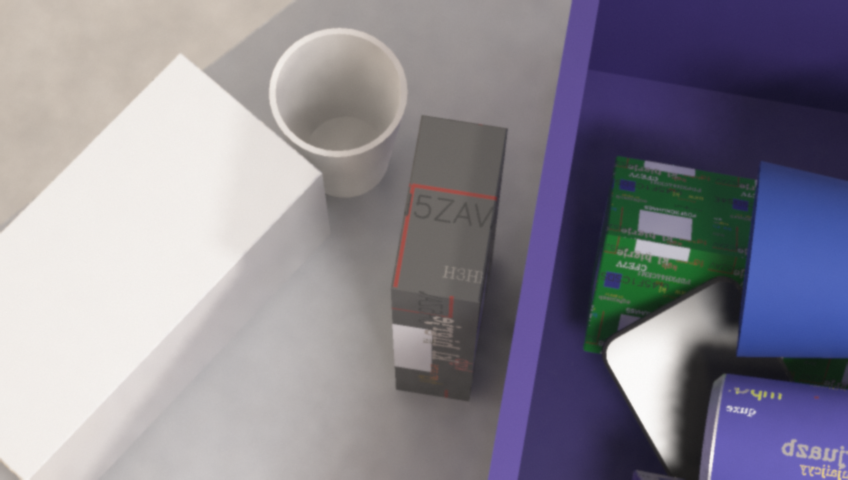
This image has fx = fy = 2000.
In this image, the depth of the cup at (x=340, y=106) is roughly 1.07 meters.
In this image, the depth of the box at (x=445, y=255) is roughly 0.86 meters.
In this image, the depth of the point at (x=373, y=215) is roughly 1.07 meters.
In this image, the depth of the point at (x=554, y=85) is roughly 1.09 meters.
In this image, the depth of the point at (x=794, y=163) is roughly 1.07 meters.
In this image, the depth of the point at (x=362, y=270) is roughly 1.06 meters.
